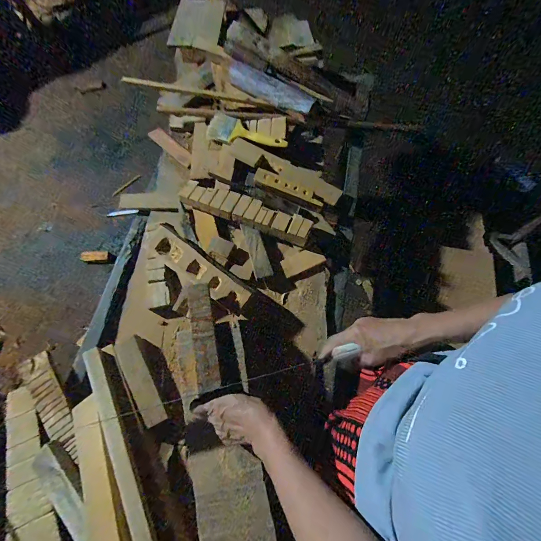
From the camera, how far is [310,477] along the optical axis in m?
0.33

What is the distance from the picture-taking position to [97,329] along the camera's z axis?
653 millimetres

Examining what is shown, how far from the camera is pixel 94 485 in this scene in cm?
48.7

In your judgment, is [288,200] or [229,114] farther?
[229,114]

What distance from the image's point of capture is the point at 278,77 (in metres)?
0.76

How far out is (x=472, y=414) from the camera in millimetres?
315

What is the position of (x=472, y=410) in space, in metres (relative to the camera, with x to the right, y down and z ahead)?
(0.212, 0.147, 0.317)

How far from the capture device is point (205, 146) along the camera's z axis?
750mm

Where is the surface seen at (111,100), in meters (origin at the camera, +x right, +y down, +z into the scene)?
(-0.386, -0.414, 0.734)

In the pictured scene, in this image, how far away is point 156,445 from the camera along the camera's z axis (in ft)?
1.68

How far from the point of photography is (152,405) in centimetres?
54.4

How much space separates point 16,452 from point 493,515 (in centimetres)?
69.8

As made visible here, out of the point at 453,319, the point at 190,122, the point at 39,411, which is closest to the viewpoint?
the point at 453,319

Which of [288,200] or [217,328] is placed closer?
[217,328]

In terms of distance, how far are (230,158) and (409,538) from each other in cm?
71.8

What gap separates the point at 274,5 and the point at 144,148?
57.3cm

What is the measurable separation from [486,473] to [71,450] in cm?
59.7

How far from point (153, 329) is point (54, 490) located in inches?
11.35

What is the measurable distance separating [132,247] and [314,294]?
0.44 m

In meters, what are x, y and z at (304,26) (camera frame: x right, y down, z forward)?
(0.102, -0.730, 0.903)

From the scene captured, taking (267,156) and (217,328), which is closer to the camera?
(217,328)

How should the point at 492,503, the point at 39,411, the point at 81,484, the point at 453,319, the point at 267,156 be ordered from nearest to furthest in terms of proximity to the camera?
the point at 492,503, the point at 453,319, the point at 81,484, the point at 39,411, the point at 267,156

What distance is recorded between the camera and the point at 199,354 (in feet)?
1.63
